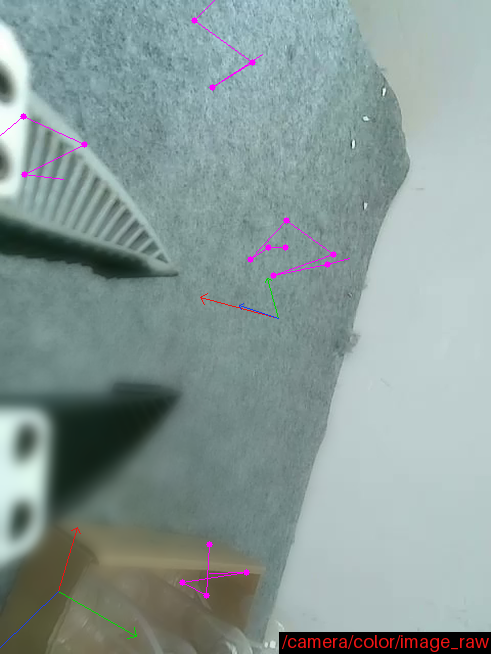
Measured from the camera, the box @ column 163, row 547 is 28.9 cm away.
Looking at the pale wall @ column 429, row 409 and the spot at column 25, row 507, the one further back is the pale wall @ column 429, row 409.
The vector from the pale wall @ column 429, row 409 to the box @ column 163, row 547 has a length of 29.6 cm.
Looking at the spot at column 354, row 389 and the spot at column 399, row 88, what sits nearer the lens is the spot at column 354, row 389.
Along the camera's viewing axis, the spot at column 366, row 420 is 49.2 cm out.
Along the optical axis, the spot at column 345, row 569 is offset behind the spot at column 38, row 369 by 19.1 cm.
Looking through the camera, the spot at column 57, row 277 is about 25.3 cm away.
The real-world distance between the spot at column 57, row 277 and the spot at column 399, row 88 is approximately 63.3 cm.
